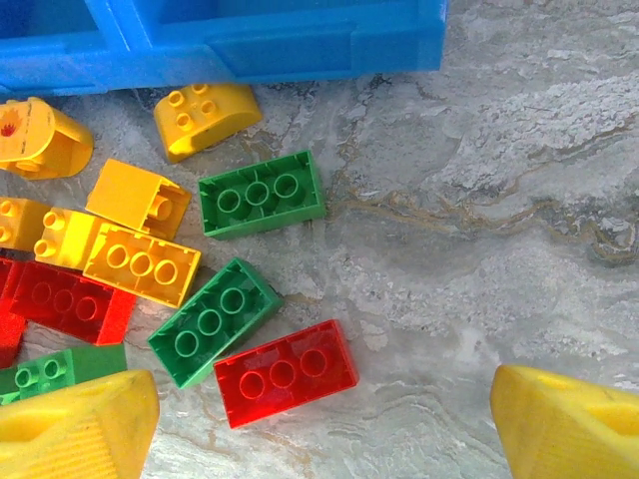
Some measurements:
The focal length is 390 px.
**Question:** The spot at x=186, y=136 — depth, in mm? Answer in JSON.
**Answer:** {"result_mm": 223}

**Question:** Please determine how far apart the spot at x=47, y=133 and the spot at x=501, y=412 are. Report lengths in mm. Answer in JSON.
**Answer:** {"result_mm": 266}

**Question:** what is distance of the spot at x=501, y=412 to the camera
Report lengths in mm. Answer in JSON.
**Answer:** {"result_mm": 90}

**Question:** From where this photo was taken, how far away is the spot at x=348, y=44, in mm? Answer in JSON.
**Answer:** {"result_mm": 182}

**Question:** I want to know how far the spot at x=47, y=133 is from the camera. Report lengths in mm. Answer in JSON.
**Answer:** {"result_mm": 227}

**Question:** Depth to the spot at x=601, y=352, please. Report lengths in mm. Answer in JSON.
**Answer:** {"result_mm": 177}

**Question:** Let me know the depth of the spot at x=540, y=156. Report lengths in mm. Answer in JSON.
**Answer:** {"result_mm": 199}

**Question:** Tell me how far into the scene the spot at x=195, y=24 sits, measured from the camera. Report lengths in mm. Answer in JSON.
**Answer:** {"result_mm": 189}

